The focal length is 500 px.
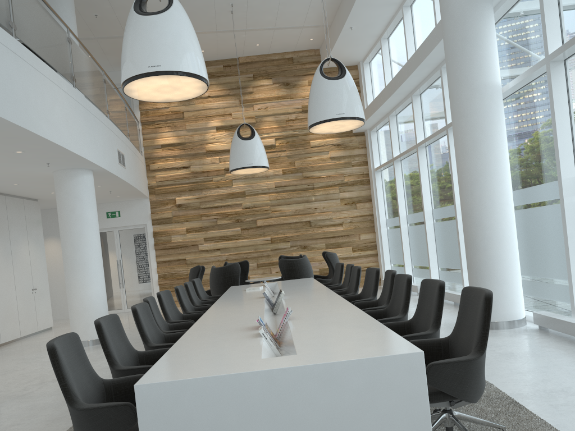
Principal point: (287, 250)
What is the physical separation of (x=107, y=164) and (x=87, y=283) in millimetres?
2222

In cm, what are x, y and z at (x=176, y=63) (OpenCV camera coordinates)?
(-105, -177, 472)

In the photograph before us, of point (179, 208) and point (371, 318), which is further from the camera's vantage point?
point (179, 208)

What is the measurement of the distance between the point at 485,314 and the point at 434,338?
60cm

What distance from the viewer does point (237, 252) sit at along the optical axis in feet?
45.4

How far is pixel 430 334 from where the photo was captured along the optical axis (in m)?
3.62

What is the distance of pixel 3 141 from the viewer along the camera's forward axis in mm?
6421

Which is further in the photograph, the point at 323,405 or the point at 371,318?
the point at 371,318

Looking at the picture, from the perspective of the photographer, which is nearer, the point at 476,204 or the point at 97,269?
the point at 476,204

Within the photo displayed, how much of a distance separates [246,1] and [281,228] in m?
5.71

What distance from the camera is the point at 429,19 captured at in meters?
9.49

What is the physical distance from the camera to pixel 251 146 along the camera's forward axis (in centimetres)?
1058

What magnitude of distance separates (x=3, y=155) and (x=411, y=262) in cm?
872

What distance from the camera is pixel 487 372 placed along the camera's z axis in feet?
15.1

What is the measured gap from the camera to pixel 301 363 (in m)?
2.60

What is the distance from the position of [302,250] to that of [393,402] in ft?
37.0

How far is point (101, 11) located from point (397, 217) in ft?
26.9

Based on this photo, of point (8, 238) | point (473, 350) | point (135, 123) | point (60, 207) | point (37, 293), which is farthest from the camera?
point (135, 123)

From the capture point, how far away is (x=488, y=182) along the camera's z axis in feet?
20.9

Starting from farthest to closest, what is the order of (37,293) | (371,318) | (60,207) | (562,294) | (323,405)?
(37,293), (60,207), (562,294), (371,318), (323,405)

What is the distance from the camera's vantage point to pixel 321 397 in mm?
2570

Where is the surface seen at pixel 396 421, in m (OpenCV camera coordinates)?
(0.56, 0.89, 2.58)

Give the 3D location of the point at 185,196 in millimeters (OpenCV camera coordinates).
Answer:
(-2844, -1480, 13821)
